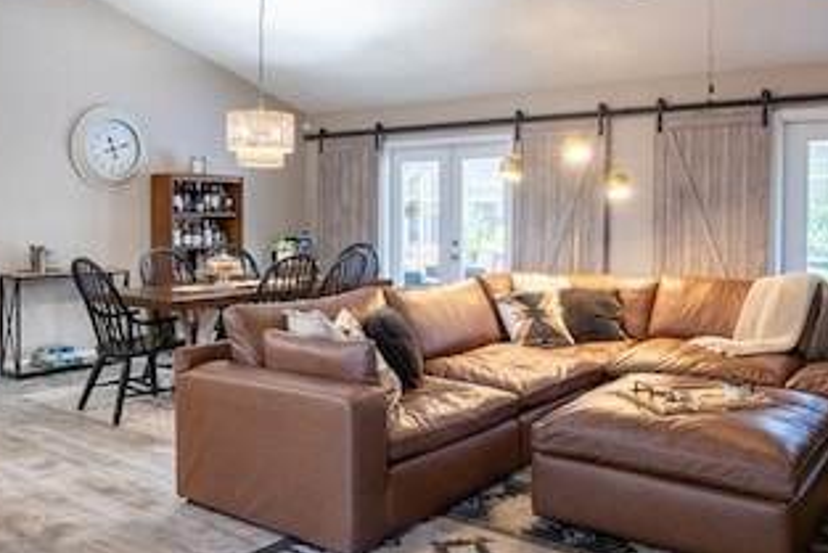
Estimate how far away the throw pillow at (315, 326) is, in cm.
383.4
